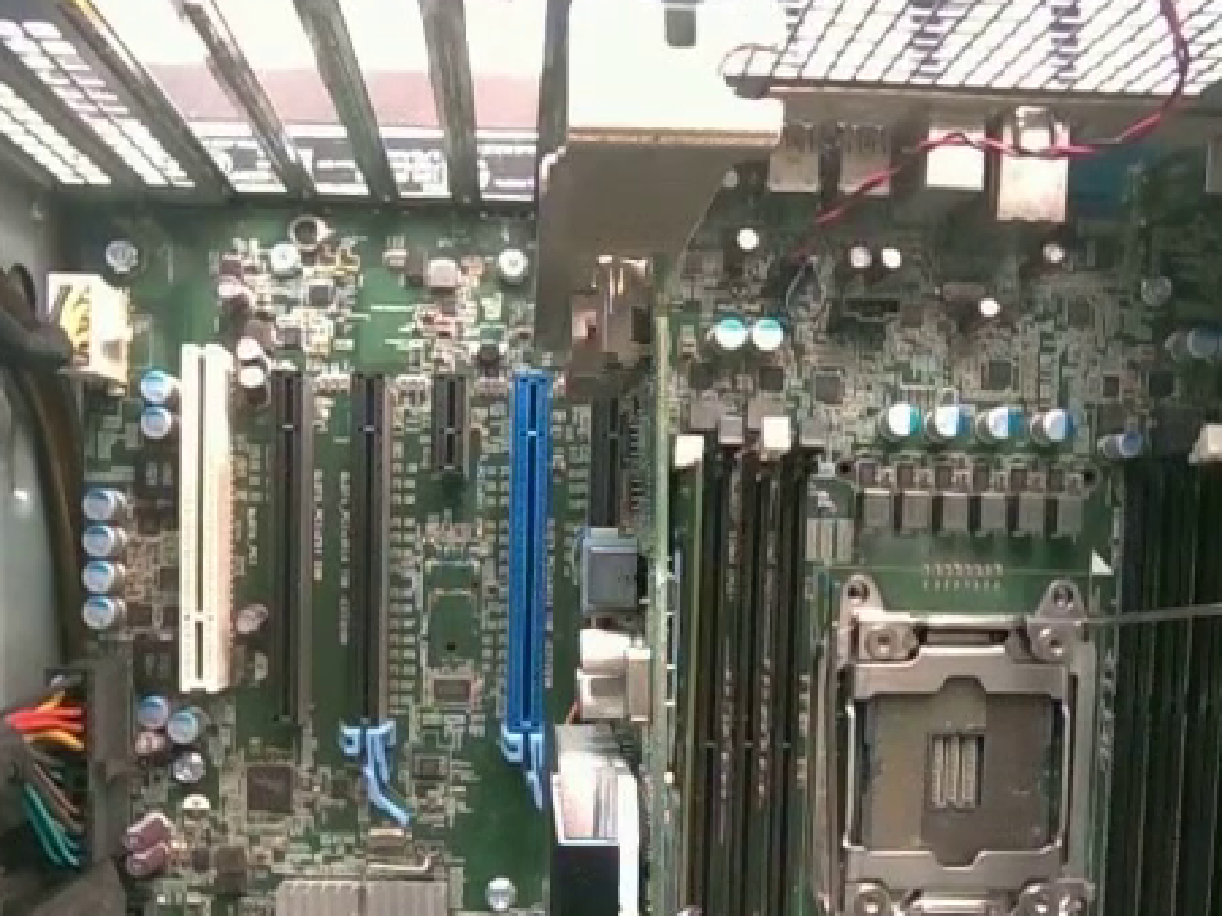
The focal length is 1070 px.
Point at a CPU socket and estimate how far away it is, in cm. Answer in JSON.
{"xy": [952, 719], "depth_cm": 28.4}
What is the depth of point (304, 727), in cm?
28.0
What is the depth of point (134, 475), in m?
0.27
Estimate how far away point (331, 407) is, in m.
0.28
